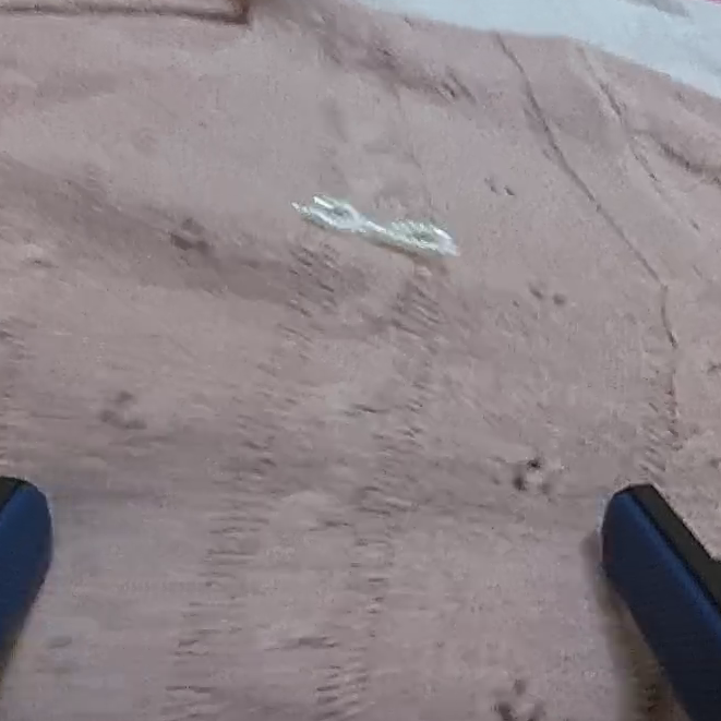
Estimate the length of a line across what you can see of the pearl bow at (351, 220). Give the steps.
Physical span ≈ 3.8 cm
Endpoints: (293, 206), (457, 248)
Span in the image = √((457 - 293)² + (248 - 206)²) = 169 px
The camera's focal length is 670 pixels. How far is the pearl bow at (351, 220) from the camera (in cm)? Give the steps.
Depth = focal length × physical span / span in the image = 670 × 3.8 / 169 = 15.1 cm
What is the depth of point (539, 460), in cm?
11.1
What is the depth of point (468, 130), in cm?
19.0
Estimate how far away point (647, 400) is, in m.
0.12
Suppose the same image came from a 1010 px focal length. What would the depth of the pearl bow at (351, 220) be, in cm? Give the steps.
Depth = focal length × physical span / span in the image = 1010 × 3.8 / 169 = 22.7 cm
